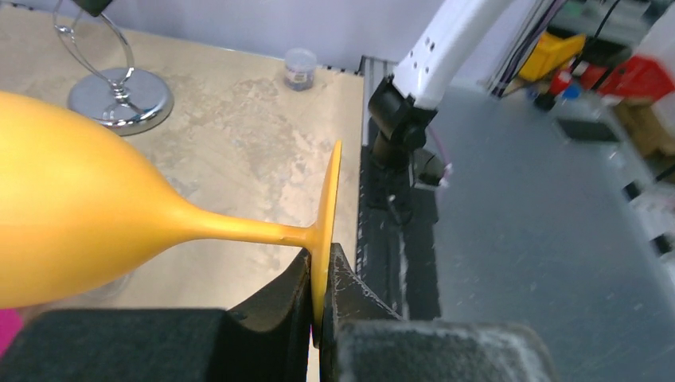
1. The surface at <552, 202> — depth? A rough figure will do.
23 inches
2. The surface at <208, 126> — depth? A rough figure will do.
22 inches
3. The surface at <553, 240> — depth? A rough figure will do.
21 inches
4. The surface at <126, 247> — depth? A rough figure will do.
5 inches
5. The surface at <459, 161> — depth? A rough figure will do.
24 inches
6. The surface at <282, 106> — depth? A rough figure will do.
25 inches
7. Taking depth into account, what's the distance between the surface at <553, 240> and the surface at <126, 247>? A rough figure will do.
23 inches
